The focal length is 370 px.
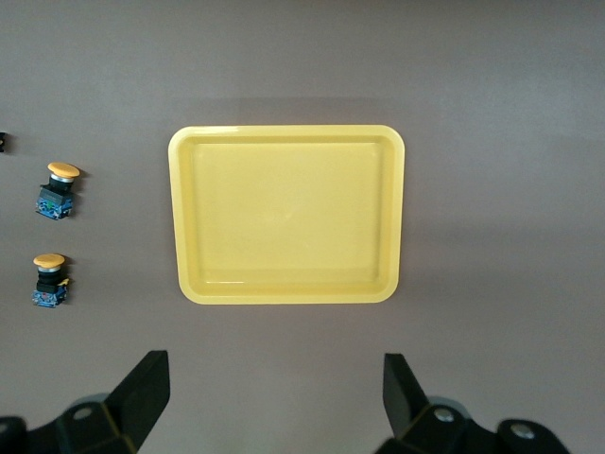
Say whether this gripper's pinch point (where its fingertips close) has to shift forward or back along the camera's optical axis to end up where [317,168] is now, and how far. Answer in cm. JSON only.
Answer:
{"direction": "forward", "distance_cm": 38.2}

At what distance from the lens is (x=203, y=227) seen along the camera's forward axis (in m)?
0.565

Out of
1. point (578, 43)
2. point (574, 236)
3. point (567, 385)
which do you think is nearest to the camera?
point (578, 43)

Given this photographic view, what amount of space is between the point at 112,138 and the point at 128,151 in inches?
1.15

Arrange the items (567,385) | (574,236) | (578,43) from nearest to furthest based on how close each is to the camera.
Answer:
(578,43) < (574,236) < (567,385)

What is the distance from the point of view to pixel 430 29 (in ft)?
1.656

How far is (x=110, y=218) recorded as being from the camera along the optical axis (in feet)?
1.845

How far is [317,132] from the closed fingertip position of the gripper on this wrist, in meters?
0.398

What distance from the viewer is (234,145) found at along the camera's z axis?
1.767 ft

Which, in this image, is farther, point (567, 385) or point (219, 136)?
point (567, 385)

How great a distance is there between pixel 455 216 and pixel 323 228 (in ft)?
0.665

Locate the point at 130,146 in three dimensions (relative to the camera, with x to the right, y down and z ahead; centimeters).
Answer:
(-25.8, -12.2, 53.9)

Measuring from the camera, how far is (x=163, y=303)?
0.592 m

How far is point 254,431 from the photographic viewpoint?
2.109 ft

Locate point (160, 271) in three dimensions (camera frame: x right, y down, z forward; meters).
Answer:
(-0.230, 0.069, 0.580)

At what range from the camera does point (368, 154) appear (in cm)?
54.1

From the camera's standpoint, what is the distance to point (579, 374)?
2.025 ft

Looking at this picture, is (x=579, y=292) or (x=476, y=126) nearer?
(x=476, y=126)

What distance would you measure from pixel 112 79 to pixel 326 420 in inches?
25.29

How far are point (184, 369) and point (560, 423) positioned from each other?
0.660 m

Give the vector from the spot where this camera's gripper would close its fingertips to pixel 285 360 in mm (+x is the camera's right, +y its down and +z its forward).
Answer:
(-21, 162, 449)

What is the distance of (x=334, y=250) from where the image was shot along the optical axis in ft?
1.879

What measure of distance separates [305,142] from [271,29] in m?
0.160

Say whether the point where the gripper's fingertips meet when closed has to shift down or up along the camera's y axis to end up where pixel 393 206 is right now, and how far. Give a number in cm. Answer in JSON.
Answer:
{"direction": "up", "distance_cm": 9.1}

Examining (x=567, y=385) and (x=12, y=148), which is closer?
(x=12, y=148)

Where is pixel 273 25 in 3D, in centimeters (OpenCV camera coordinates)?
(-4.3, -28.2, 50.4)

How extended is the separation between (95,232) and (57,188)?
0.272ft
